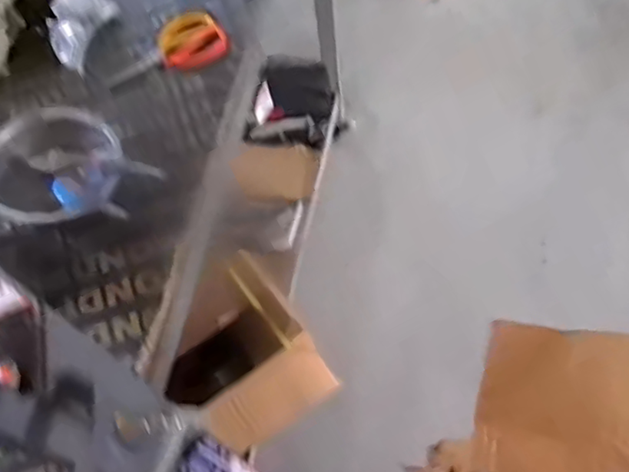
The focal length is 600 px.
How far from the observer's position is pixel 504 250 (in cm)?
199.3

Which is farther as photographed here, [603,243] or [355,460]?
[603,243]

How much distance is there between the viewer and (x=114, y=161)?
0.837 meters

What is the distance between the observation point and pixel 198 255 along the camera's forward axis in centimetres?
87.5

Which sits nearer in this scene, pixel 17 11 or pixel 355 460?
pixel 17 11

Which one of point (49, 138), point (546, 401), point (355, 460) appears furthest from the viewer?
point (355, 460)

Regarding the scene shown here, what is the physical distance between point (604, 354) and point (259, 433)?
3.346 feet

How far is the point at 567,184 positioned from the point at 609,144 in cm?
16.7

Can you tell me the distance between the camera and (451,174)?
207.4cm

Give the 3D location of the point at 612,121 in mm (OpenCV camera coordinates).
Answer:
(938, -342, 1916)

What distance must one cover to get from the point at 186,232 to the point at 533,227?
57.43 inches

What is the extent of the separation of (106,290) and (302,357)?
624 mm

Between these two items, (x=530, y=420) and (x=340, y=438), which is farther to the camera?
(x=340, y=438)

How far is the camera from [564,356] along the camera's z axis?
473mm

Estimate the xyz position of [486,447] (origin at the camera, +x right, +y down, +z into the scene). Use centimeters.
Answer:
(15.0, 18.4, 49.4)

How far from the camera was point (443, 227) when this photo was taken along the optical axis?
203.8cm

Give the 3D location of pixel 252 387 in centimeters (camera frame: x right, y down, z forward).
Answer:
(-13.7, 34.9, 133.0)

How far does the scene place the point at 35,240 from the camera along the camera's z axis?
33.16 inches

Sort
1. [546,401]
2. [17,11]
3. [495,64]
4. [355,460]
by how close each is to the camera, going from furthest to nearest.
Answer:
[495,64] → [355,460] → [17,11] → [546,401]

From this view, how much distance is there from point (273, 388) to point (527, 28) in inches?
57.63

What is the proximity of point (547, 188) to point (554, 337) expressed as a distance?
5.334ft

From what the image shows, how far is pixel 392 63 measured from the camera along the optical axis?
6.910ft

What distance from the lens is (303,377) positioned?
4.422 ft
